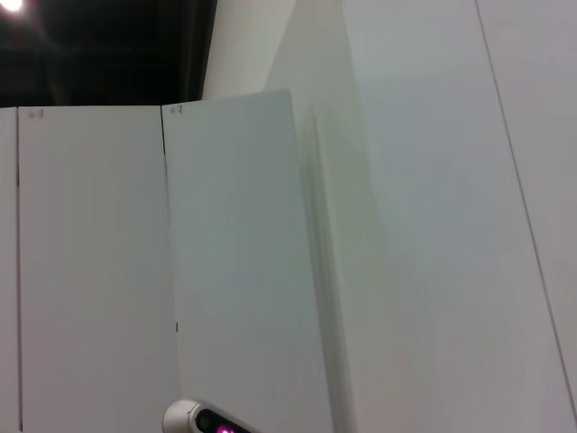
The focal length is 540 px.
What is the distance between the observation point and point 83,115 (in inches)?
60.06

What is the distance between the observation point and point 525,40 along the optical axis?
612 millimetres

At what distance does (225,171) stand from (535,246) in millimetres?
994

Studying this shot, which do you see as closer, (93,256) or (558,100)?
(558,100)

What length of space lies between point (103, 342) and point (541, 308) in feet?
3.60

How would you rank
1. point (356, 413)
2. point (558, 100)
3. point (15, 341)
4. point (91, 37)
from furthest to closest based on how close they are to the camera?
point (91, 37) → point (15, 341) → point (356, 413) → point (558, 100)

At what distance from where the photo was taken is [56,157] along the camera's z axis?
1.48 m

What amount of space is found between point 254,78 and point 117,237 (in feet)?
3.21

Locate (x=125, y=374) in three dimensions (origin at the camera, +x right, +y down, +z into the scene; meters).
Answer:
(-0.419, 0.389, 1.365)

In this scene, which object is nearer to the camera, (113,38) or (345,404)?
(345,404)

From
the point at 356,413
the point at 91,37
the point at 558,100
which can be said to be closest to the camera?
the point at 558,100

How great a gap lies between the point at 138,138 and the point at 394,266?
90.3cm

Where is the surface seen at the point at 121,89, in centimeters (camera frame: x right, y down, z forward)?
(-140.7, -104.3, 446.1)

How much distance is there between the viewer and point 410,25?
850 mm

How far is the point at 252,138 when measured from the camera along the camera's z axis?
4.923 ft

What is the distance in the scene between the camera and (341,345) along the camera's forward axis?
1.24 metres

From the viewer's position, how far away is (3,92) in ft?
14.61

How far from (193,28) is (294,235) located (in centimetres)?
228.4

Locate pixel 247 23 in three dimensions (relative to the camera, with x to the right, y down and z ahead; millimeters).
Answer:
(-193, -793, 2240)

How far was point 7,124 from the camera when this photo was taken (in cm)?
148.2

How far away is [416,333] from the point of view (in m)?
0.87

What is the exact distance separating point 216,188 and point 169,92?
10.784 feet

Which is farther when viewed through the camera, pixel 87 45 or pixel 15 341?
pixel 87 45
